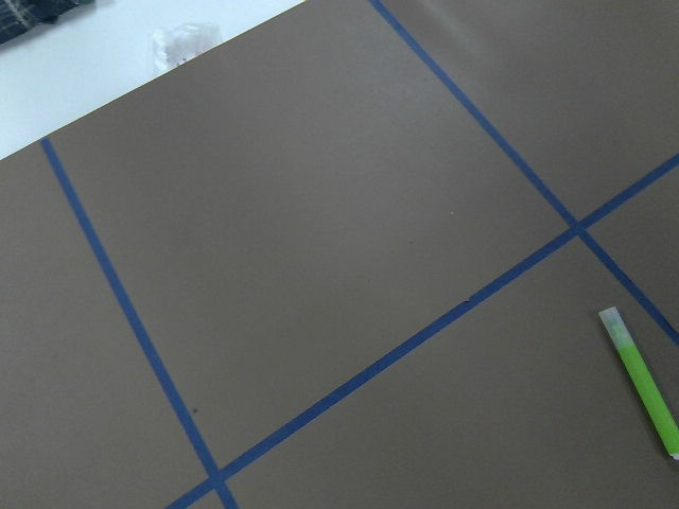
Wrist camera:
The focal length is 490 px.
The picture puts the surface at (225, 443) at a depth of 43 cm.
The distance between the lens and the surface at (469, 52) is 55 cm.
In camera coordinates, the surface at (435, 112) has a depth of 53 cm.
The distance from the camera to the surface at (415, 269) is 47 cm.
